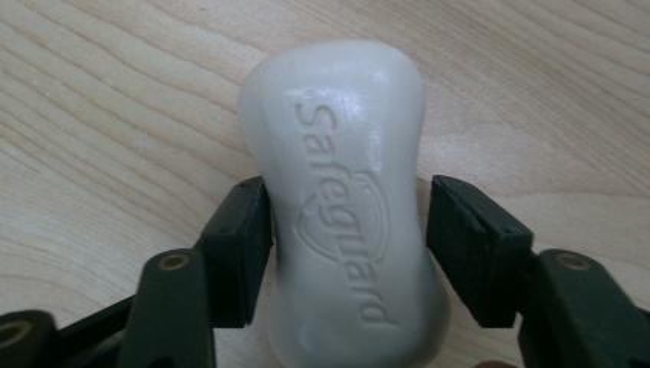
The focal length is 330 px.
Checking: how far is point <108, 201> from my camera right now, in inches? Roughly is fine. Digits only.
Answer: 4
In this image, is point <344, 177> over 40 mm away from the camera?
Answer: yes
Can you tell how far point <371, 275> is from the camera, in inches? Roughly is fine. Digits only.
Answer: 3
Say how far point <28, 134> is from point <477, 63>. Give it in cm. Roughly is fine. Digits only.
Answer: 15
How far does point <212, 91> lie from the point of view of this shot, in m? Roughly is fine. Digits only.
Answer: 0.11
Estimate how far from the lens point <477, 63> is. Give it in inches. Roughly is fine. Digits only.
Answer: 4
